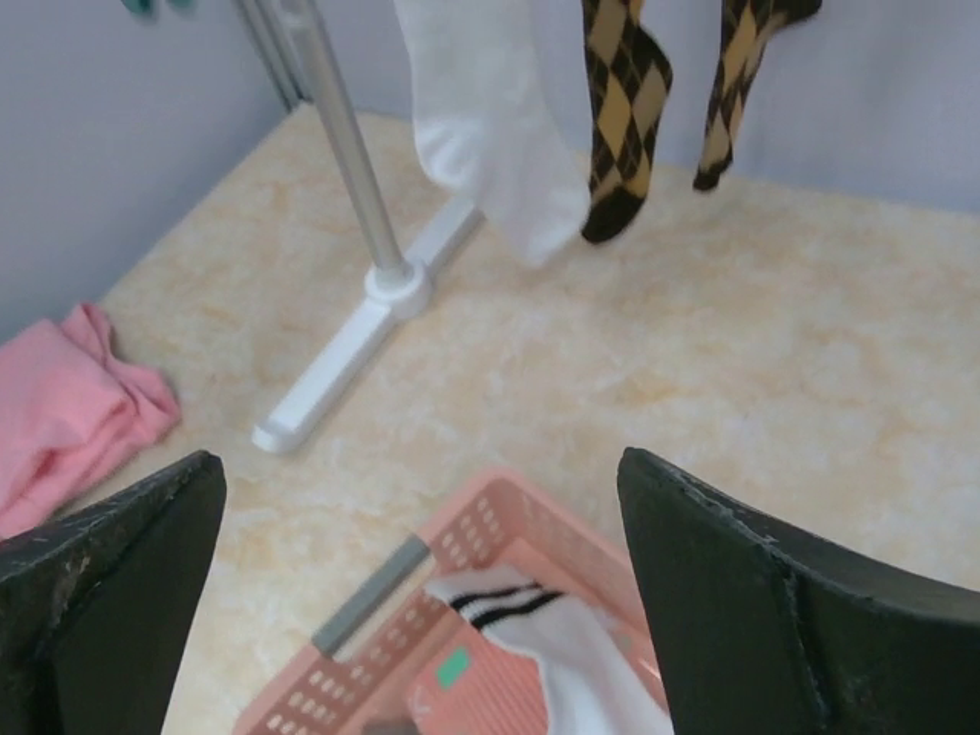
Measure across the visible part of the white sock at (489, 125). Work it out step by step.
Real size ≈ 8.8 cm
Edge pixels: (417, 149), (547, 106)
Apparent size = √((547 - 417)² + (149 - 106)²) = 137 px
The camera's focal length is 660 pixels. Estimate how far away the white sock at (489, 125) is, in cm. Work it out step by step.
Depth = focal length · real size / apparent size = 660 · 8.8 / 137 = 42.4 cm
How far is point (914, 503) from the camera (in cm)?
40.0
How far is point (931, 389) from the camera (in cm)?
43.9
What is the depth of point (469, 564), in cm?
41.3
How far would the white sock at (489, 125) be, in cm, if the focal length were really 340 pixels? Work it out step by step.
Depth = focal length · real size / apparent size = 340 · 8.8 / 137 = 21.8 cm
